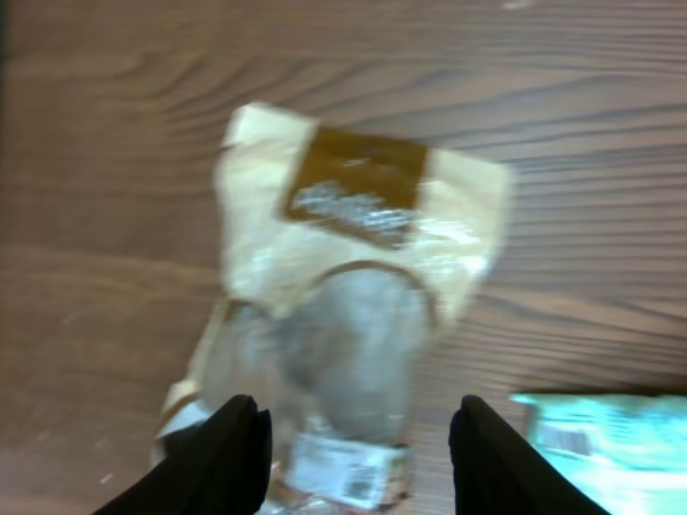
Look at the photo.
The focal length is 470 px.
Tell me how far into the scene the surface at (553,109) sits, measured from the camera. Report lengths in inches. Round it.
It's 10 in away.

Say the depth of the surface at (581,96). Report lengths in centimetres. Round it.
It's about 25 cm away.

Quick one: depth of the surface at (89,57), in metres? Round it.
That's 0.28 m.

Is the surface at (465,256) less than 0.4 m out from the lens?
Yes

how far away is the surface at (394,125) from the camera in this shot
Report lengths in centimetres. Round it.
26 cm, roughly.

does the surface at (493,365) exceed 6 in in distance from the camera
Yes

